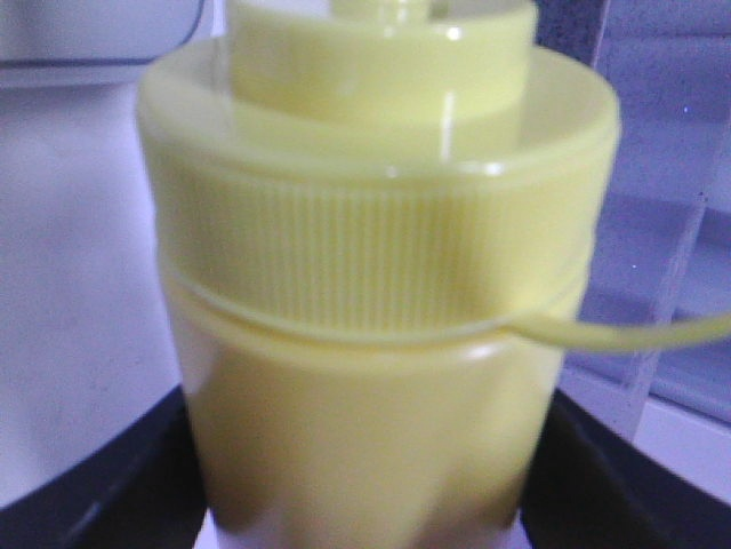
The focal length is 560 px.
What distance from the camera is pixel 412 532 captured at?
3.10 inches

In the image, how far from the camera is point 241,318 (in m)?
0.065

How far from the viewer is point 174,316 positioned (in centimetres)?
7.3

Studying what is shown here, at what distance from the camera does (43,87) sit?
0.164 meters

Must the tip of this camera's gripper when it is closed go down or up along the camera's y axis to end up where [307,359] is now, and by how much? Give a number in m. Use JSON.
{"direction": "up", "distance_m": 0.021}

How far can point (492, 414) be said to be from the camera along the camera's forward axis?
2.86 inches

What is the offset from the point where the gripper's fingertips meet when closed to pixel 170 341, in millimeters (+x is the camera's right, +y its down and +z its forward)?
(-80, 0, 112)

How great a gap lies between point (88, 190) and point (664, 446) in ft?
3.179

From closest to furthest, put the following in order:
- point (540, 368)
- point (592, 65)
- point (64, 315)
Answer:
point (540, 368)
point (64, 315)
point (592, 65)

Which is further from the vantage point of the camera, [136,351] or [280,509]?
[136,351]

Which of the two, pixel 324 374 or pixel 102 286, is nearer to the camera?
pixel 324 374

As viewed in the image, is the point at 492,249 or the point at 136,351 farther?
the point at 136,351

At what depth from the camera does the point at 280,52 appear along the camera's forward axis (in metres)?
0.074

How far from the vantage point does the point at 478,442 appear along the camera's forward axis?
7.4cm

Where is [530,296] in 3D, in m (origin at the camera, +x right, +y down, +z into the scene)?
(0.023, 0.005, 0.076)

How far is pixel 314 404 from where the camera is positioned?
0.214 feet

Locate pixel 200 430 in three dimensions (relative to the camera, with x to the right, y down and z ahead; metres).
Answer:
(-0.024, 0.025, 0.083)

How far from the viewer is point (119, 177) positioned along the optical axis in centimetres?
19.2

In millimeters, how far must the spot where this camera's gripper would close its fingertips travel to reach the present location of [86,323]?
127

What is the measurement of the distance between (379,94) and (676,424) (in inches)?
39.01

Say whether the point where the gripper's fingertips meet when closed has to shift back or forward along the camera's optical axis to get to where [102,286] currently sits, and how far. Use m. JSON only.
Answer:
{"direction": "forward", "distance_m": 0.081}

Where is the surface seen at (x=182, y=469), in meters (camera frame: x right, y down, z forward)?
(-0.028, 0.032, 0.087)

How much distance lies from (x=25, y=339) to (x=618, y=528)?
178 mm

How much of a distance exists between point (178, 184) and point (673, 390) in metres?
0.993

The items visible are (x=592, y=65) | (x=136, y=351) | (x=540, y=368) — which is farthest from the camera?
(x=592, y=65)

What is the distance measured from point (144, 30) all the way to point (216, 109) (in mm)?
94
